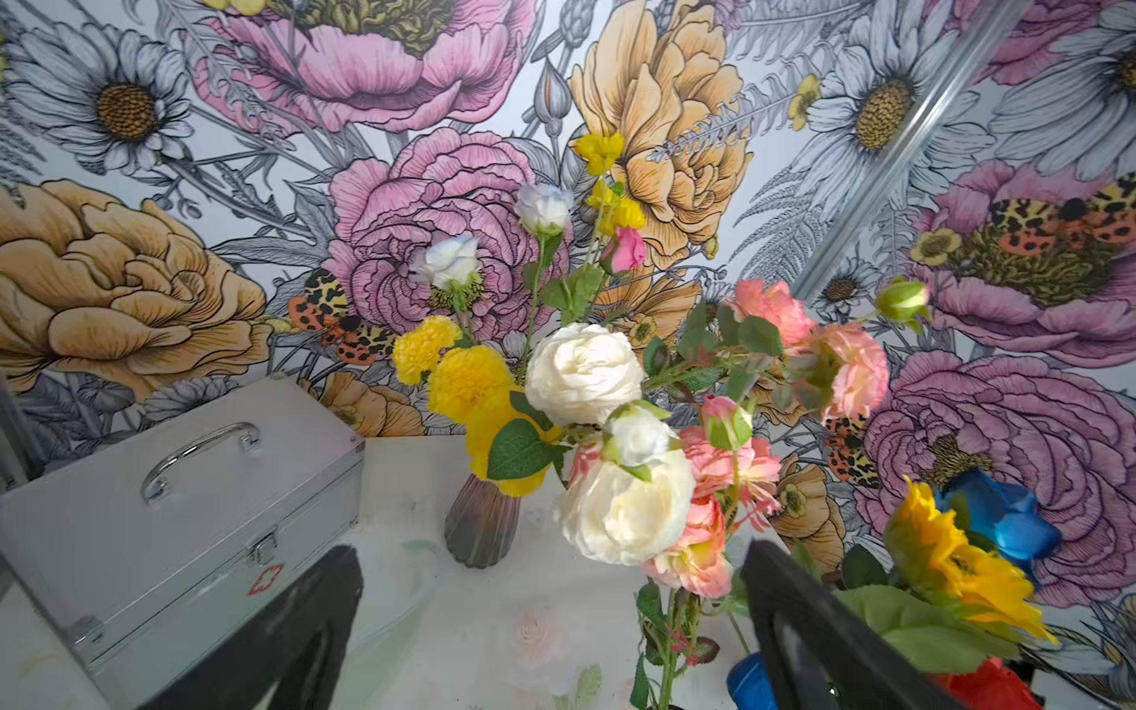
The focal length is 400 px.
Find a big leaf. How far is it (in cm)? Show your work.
Position in the image: (522, 454)
Opposite edges: (494, 480), (539, 434)
Apparent span = sqrt((539 - 494)^2 + (480 - 434)^2) = 64 px
Real span: about 3.9 cm
Distance = focal length * real span / apparent span = 400 * 3.9 / 64 = 24.4 cm
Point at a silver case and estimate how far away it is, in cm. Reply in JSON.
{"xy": [139, 575], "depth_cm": 31.7}
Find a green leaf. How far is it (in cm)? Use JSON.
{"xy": [944, 644], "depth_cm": 20.5}
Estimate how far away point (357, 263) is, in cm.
50.7
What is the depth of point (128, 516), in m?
0.344
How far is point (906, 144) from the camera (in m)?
0.689
